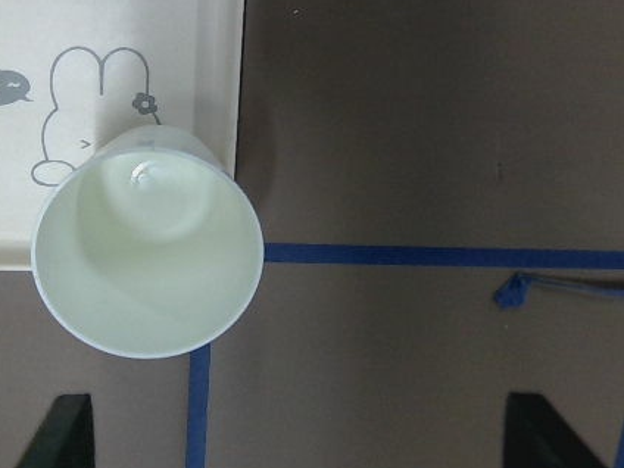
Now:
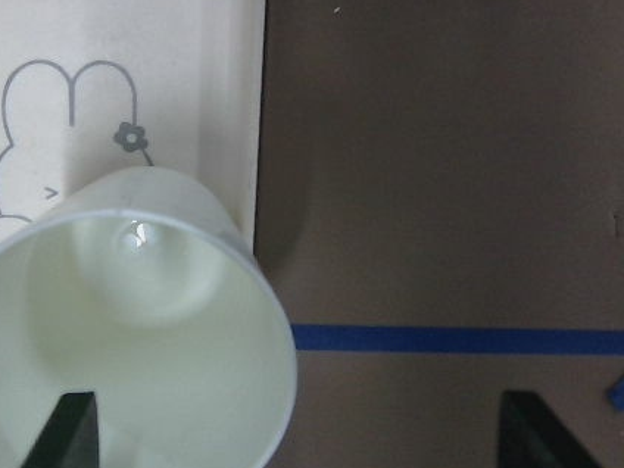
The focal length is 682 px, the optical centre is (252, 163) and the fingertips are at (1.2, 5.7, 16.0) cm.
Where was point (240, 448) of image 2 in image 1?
[223, 308]
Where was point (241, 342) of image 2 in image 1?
[227, 246]
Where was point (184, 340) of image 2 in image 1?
[186, 249]
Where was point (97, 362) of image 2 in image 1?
[126, 265]
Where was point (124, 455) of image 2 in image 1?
[146, 318]
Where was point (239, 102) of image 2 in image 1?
[224, 79]
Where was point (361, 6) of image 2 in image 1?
[313, 9]
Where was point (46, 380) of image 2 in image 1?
[95, 275]
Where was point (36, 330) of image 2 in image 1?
[84, 240]
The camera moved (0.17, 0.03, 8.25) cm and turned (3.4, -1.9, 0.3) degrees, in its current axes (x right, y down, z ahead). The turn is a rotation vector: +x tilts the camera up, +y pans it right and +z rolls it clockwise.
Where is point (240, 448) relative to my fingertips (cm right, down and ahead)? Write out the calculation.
Same point in image 1: (223, 308)
Lens distortion: small
Corrected for the turn = (223, 308) rotated by (-3.4, 1.9, -0.3) degrees = (246, 351)
Shift in y = 351 - 448 = -97 px
Pixels from centre = 351 - 163 = 188 px
Depth = (focal length * move down - pixels from centre * move ahead) / shift = (682 * 0.03 - 188 * 8.25) / (-97) = (20.46 - 1551) / (-97) = -1530.54 / (-97) = 15.8 cm
Right of the camera = (x - centre x) * depth / focal length = (240 - 252) * 15.8 / 682 = -0.3 cm
Down from the camera = (y - centre y) * depth / focal length = (448 - 163) * 15.8 / 682 = 6.6 cm
Offset = (right, down, depth) - fingertips = (-0.3, 6.6, 15.8) - (1.2, 5.7, 16.0) = (-1.5, 0.9, -0.2) cm
If I closed now, would that point be between the fingertips? yes
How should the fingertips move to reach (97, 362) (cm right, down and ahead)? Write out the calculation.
Same point in image 1: (126, 265)
Lens distortion: small
Corrected for the turn = (126, 265) rotated by (-3.4, 1.9, -0.3) degrees = (149, 307)
Shift in y = 307 - 362 = -55 px
Pixels from centre = 307 - 163 = 144 px
Depth = (focal length * move down - pixels from centre * move ahead) / shift = (682 * 0.03 - 144 * 8.25) / (-55) = (20.46 - 1188) / (-55) = -1167.54 / (-55) = 21.2 cm
Right of the camera = (x - centre x) * depth / focal length = (97 - 252) * 21.2 / 682 = -4.8 cm
Down from the camera = (y - centre y) * depth / focal length = (362 - 163) * 21.2 / 682 = 6.2 cm
Offset = (right, down, depth) - fingertips = (-4.8, 6.2, 21.2) - (1.2, 5.7, 16.0) = (-6.0, 0.5, 5.2) cm
If I closed now, would that point be between the fingertips? no
